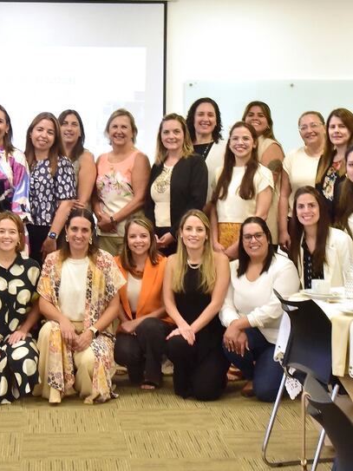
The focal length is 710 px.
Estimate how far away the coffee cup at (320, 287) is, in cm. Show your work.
Edges: (311, 286), (330, 286)
Actual span ~ 9.1 cm
Span in the image = 330 - 311 = 19 px
Distance = focal length * actual span / span in the image = 710 * 9.1 / 19 = 340.1 cm
